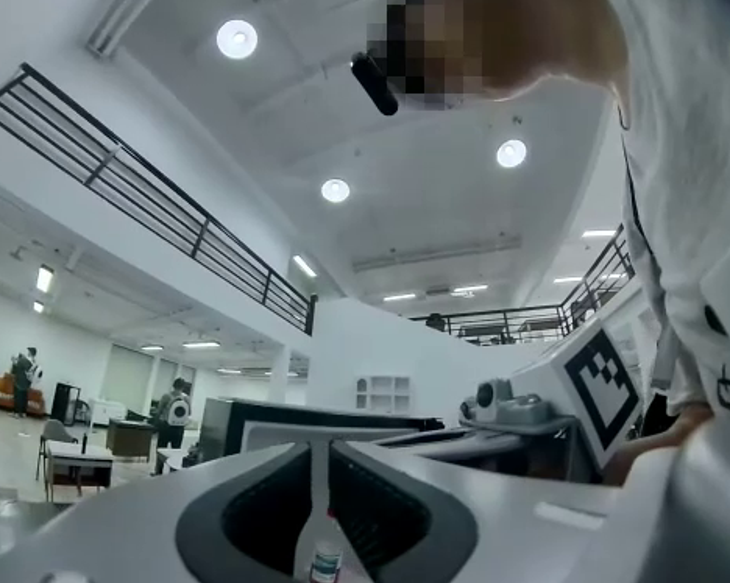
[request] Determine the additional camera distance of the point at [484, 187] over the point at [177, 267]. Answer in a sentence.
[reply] Relative to the point at [177, 267], the point at [484, 187] is further back by 2.94 meters.
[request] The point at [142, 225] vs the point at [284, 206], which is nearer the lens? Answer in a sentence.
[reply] Between the point at [142, 225] and the point at [284, 206], the one that comes first in depth is the point at [142, 225].
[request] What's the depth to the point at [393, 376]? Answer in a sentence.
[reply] From where the picture was taken, the point at [393, 376] is about 4.02 meters away.
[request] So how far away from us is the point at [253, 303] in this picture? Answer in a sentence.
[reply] The point at [253, 303] appears at a camera distance of 3.42 meters.
